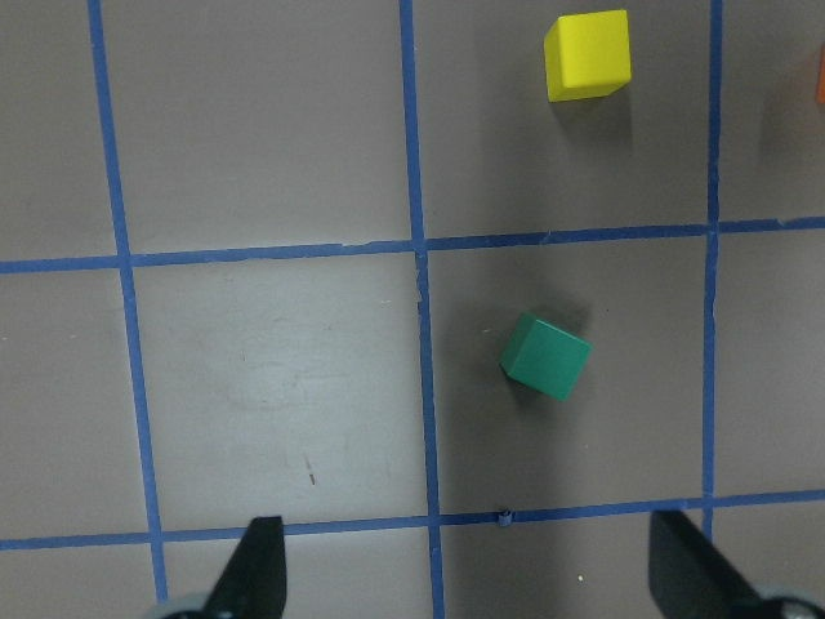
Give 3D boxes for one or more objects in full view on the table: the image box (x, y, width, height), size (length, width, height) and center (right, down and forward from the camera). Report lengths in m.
yellow cube: [544, 10, 88, 92], [0.054, 0.053, 0.051], [0.128, -0.186, 0.446] m
green cube: [500, 313, 92, 88], [0.056, 0.051, 0.049], [0.103, 0.035, 0.479] m

